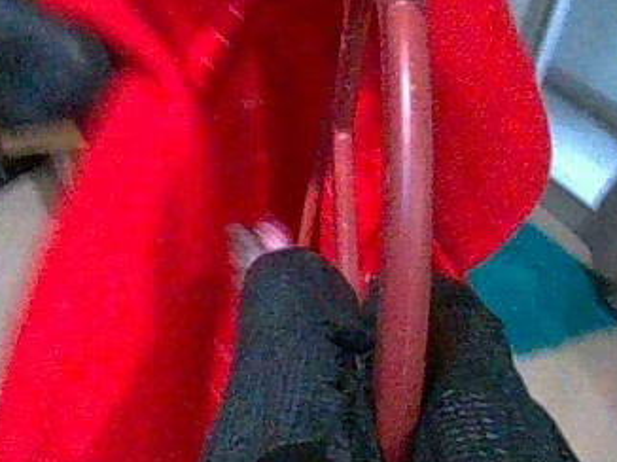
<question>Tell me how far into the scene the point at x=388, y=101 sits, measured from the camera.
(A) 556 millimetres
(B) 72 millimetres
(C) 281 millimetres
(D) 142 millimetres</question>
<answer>B</answer>
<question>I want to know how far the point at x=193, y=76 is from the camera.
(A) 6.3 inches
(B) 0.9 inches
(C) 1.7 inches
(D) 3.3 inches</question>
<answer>A</answer>
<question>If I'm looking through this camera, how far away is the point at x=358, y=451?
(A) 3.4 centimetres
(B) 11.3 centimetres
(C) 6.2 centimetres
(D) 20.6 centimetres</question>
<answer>C</answer>
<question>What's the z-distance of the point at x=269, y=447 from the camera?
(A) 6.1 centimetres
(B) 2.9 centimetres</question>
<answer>A</answer>
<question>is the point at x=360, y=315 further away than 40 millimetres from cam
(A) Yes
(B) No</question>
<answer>A</answer>
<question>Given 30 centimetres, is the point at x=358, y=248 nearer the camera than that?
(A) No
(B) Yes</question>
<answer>B</answer>
